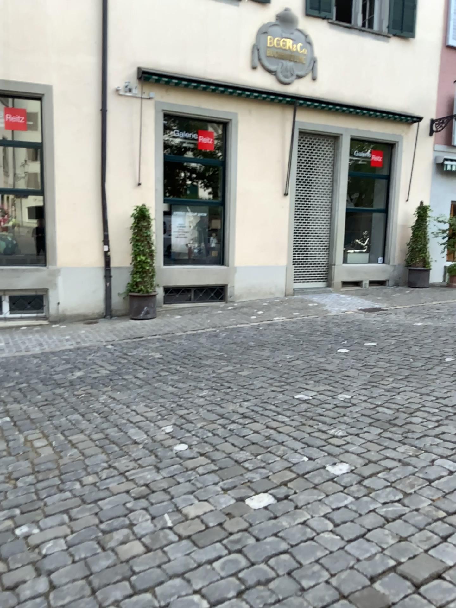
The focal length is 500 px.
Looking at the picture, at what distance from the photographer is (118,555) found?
2.29 metres

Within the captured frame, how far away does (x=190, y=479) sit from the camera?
299 cm

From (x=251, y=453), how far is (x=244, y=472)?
28cm

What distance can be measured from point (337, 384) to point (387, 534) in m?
2.47

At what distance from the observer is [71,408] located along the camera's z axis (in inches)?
178

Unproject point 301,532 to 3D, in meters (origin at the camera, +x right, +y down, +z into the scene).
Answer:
(0.34, 1.09, 2.38)

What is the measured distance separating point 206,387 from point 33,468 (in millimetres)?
1982

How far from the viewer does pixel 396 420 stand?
148 inches

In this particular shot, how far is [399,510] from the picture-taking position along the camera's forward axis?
8.22 ft

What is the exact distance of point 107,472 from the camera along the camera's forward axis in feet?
10.4

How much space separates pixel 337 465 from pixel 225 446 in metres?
0.79

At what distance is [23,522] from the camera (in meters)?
2.62

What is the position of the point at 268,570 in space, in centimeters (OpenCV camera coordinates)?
(17, 113, 212)

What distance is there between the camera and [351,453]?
3205 mm

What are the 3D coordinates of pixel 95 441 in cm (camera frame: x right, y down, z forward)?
(-99, 103, 371)

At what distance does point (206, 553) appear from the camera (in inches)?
89.1
